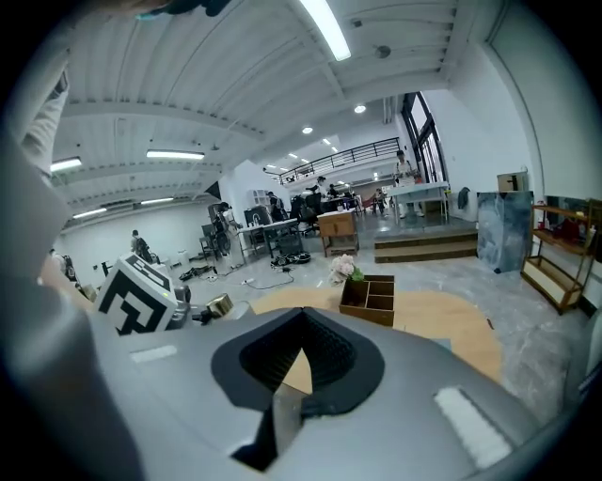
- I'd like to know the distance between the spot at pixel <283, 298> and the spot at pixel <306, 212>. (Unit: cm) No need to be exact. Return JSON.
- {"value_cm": 287}
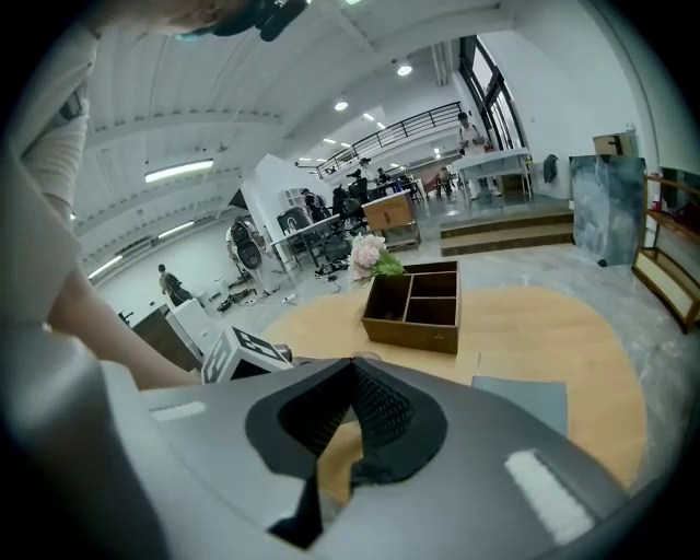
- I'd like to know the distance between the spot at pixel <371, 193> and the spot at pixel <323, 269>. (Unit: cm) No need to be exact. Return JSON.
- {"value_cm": 182}
